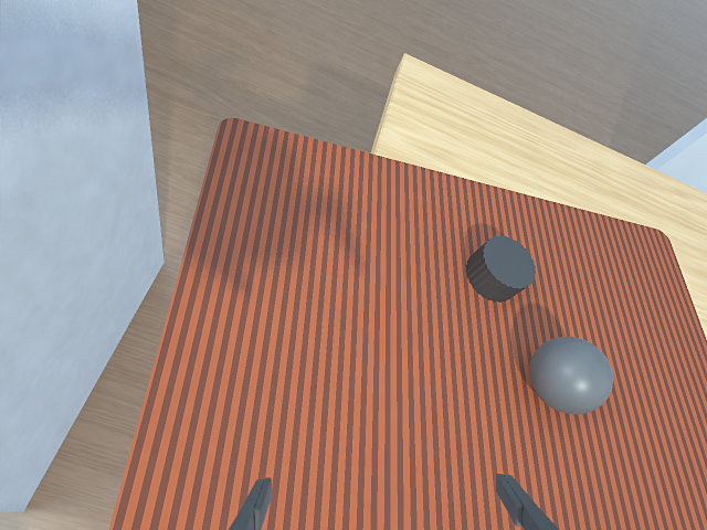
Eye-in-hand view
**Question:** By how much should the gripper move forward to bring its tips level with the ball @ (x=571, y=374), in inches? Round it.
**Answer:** Approx. 6 inches

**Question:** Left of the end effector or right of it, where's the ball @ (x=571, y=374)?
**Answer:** Right

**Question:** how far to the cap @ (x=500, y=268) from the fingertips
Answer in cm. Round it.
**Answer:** Approx. 25 centimeters

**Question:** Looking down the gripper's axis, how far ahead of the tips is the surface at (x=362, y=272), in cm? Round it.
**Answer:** Approx. 21 centimeters

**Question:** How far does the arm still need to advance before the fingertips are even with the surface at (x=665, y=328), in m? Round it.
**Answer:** Approx. 0.28 meters

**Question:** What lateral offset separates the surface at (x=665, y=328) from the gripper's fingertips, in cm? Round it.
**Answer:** Right by 29 centimeters

